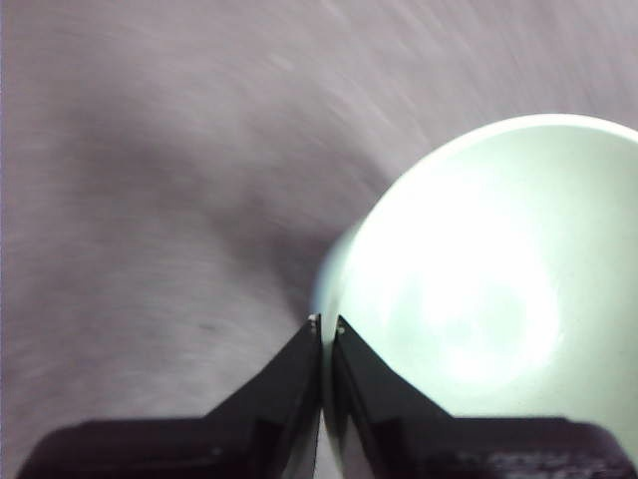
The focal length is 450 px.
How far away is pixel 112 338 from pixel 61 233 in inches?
3.07

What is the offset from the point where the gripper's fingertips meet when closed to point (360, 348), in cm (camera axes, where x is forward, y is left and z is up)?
(-2.5, -0.8, 0.1)

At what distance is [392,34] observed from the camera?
0.419 m

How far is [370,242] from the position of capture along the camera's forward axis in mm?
145

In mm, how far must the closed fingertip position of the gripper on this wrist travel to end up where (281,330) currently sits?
194

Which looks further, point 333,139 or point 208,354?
point 333,139

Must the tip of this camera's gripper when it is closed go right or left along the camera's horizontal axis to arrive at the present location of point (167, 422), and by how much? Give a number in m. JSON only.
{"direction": "left", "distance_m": 0.020}

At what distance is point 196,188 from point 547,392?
0.257 meters

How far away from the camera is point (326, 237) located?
34.8 cm

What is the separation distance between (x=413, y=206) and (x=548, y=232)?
0.181ft

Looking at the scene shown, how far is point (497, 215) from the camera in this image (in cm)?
16.8

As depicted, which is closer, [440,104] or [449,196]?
[449,196]

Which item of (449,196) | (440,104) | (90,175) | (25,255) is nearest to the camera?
(449,196)

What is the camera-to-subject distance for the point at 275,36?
386 millimetres

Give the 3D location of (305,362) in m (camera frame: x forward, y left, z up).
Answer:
(0.100, 0.005, -0.027)

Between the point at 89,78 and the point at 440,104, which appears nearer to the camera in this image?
the point at 89,78

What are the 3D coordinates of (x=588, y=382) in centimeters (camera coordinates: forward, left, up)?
(16.9, -9.7, -5.3)

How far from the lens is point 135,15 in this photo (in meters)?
0.356

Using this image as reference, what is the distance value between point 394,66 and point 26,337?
0.353m

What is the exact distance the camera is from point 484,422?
5.7 cm

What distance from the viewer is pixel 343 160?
14.57 inches

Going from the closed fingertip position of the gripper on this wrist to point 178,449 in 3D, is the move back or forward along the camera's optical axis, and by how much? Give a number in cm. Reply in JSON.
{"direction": "back", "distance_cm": 8.0}

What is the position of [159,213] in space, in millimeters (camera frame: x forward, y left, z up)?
(319, 117, 19)

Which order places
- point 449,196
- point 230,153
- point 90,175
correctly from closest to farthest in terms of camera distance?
1. point 449,196
2. point 90,175
3. point 230,153

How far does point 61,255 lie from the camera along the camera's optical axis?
296mm

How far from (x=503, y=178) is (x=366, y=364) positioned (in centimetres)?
8.9
